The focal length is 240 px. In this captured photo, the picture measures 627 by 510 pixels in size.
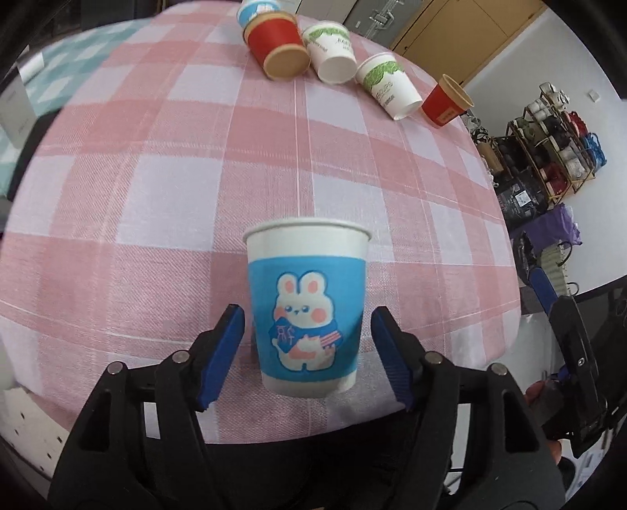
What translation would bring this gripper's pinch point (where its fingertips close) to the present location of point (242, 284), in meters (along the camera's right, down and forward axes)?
(-0.043, -0.010, 0.025)

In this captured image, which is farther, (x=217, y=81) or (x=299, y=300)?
(x=217, y=81)

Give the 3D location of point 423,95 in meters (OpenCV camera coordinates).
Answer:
(0.241, -0.315, 0.387)

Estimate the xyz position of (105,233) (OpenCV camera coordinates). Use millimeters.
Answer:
(-143, -9, 127)

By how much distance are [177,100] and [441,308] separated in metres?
0.338

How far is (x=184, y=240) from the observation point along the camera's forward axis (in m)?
0.149

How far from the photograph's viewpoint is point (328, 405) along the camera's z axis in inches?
5.81

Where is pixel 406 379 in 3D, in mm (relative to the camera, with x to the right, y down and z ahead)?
(35, 46, 71)

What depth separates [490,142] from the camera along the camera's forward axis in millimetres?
1414

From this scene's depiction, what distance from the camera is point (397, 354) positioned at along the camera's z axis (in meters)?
0.082

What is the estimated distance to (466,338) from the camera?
218 millimetres

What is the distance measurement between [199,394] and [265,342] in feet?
0.151

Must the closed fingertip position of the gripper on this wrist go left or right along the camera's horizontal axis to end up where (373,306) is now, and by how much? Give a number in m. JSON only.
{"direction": "right", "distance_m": 0.054}

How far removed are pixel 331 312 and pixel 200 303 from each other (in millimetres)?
89

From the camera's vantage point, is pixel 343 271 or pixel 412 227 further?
pixel 412 227

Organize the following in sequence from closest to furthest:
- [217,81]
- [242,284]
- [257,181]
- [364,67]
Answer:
[242,284] → [257,181] → [217,81] → [364,67]

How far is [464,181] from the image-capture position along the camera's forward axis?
31.9 cm

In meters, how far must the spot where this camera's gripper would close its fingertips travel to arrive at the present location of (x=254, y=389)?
0.067

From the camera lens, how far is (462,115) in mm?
1646

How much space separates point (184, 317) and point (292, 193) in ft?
0.405

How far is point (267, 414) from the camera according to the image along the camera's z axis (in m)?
0.131

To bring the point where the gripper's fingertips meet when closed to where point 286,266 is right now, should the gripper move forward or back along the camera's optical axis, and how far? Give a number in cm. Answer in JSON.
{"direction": "back", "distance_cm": 2.9}

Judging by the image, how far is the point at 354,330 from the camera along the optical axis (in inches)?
4.29

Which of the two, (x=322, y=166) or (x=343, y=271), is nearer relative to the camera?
(x=343, y=271)

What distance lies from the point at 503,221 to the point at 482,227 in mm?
120

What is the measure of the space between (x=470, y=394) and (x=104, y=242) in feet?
0.722

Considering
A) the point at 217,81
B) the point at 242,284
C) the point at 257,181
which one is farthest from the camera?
the point at 217,81
